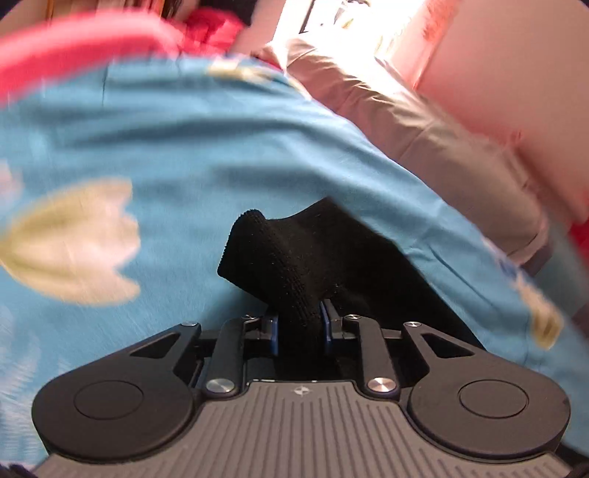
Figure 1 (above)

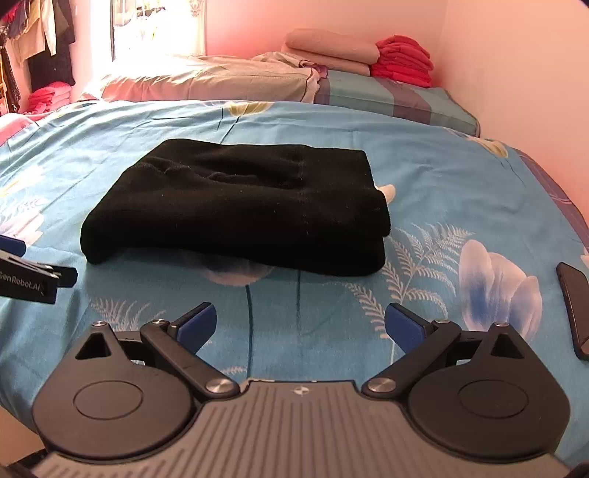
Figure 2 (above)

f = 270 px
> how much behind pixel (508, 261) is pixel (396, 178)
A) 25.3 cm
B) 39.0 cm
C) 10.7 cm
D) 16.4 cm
C
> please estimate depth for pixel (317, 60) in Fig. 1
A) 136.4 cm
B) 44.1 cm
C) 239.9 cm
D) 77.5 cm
D
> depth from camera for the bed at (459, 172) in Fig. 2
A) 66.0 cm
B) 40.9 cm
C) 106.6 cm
B
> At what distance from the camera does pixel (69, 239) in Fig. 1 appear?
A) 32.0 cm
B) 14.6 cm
B
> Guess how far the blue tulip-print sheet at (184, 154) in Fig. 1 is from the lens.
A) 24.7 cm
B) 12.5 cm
A
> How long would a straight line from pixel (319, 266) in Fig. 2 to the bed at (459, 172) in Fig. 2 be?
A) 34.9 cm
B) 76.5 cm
A
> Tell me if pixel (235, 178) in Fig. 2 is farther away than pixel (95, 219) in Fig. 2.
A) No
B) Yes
B
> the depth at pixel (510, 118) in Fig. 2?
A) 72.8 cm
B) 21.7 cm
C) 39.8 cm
A
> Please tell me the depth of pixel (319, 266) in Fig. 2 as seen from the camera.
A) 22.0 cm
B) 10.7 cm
A
